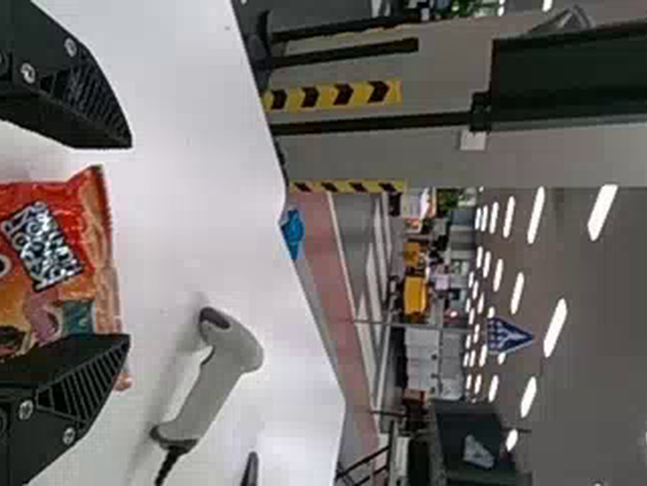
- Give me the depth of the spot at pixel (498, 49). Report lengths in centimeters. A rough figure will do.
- The distance from the camera to the spot at pixel (498, 49) is 151 centimeters.
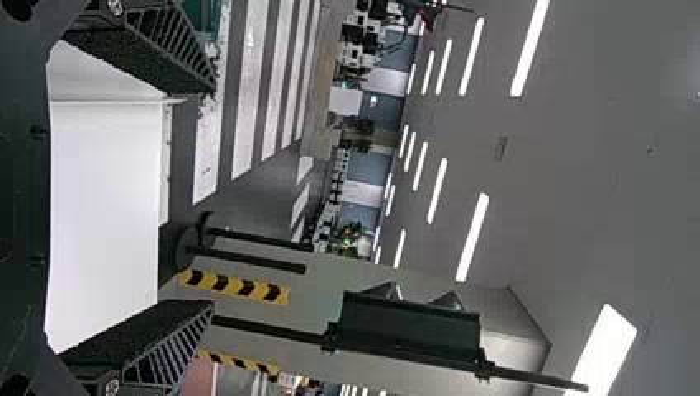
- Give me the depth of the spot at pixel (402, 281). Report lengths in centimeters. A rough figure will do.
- The distance from the camera to the spot at pixel (402, 281) is 307 centimeters.
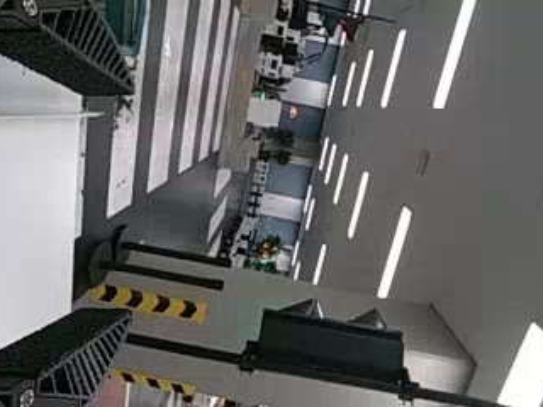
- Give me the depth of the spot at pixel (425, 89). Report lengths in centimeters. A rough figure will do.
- The distance from the camera to the spot at pixel (425, 89) is 452 centimeters.
